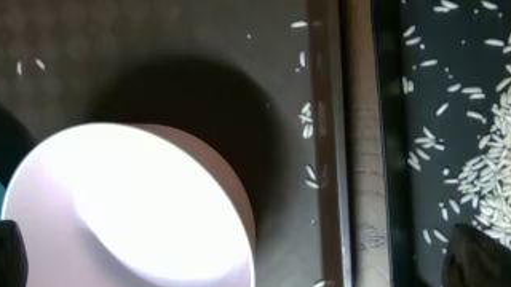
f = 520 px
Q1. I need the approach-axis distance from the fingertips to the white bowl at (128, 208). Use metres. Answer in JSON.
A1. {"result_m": 0.140}

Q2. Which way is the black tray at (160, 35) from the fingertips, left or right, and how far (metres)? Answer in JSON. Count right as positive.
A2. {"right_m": -0.033}

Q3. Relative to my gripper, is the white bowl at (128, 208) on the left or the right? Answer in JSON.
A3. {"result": "left"}

